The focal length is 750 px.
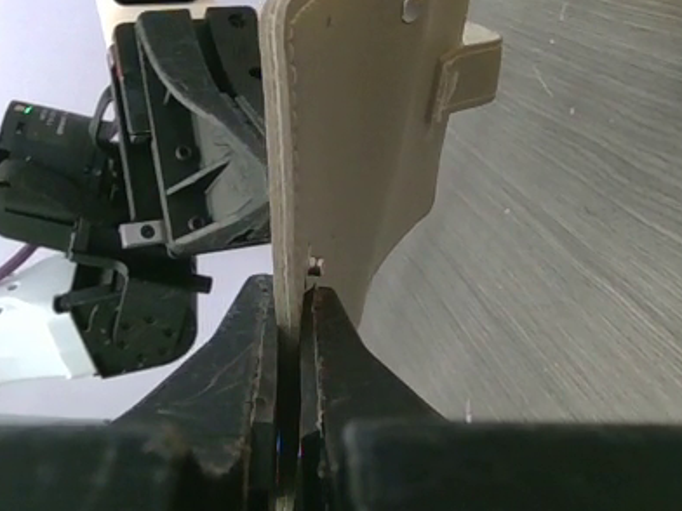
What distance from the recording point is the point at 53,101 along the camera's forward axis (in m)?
0.696

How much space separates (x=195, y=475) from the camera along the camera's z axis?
40 mm

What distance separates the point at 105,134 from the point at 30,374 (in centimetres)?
14.9

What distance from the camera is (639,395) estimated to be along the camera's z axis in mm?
322

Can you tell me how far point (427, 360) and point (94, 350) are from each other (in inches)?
8.49

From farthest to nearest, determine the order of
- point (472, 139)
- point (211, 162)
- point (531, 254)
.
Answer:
1. point (472, 139)
2. point (531, 254)
3. point (211, 162)

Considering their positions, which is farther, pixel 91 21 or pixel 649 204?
pixel 91 21

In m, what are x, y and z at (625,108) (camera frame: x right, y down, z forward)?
(0.137, -0.071, 0.364)

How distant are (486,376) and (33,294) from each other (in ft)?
0.850

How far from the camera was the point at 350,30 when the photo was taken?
125 millimetres

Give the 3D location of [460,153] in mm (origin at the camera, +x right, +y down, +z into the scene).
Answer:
(82, -71, 522)

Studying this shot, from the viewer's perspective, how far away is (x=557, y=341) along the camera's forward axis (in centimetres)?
38.1

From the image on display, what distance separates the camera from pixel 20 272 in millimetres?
439

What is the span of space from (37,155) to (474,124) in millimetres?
283

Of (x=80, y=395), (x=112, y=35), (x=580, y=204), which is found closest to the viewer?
(x=112, y=35)

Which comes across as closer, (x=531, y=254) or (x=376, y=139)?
(x=376, y=139)

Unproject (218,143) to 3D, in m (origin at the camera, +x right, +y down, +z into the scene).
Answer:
(-0.045, -0.042, 0.274)

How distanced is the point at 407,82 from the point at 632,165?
0.764ft

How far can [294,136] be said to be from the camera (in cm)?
11.6

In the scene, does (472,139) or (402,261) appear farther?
(402,261)

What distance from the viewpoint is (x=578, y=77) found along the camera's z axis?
0.404m

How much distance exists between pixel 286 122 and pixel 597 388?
27.6cm

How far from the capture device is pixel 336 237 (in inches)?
5.56
